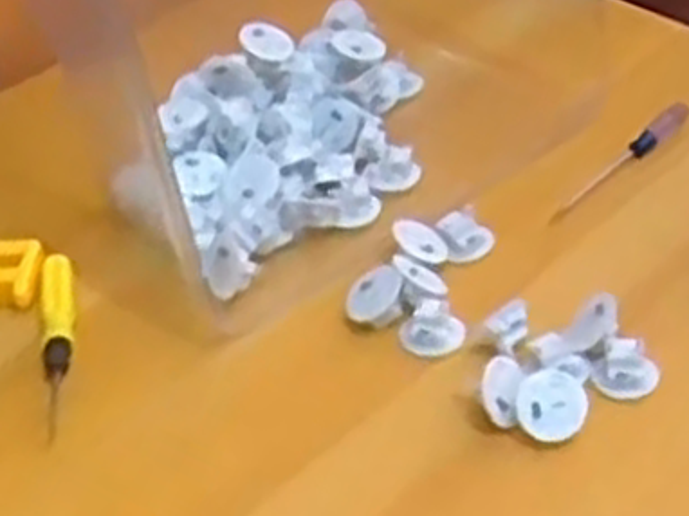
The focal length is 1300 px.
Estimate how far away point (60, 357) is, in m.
0.638
